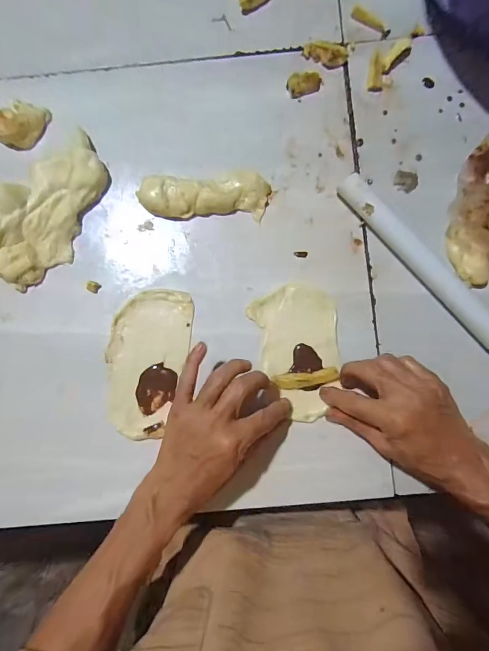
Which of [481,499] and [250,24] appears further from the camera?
[250,24]

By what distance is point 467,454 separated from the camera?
0.305 meters

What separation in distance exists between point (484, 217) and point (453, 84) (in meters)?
0.161

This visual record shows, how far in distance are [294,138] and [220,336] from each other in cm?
23.8

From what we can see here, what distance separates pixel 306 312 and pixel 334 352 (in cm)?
5.1

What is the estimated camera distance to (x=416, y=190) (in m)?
0.393

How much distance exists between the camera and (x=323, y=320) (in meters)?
0.383

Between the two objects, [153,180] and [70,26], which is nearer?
[153,180]

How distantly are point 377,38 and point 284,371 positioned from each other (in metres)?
0.394

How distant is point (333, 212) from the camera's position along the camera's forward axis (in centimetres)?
39.6

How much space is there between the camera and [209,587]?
0.316 meters

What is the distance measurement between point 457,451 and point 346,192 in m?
0.266

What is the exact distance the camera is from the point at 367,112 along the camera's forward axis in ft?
1.317

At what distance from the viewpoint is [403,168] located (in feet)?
1.299

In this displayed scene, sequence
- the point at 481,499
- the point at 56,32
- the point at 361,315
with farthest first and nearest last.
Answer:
the point at 56,32, the point at 361,315, the point at 481,499

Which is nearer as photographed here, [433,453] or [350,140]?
[433,453]

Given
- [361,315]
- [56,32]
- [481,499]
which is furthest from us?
[56,32]

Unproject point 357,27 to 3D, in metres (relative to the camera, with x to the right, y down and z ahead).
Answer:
(0.130, -0.342, 0.413)

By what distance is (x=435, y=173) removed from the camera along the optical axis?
15.47 inches

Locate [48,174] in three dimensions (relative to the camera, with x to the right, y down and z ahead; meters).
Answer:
(-0.213, -0.165, 0.392)

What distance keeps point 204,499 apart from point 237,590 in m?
0.077

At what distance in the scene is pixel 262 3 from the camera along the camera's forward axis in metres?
0.418

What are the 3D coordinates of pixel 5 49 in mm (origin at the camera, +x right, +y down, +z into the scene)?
(-314, -363, 472)
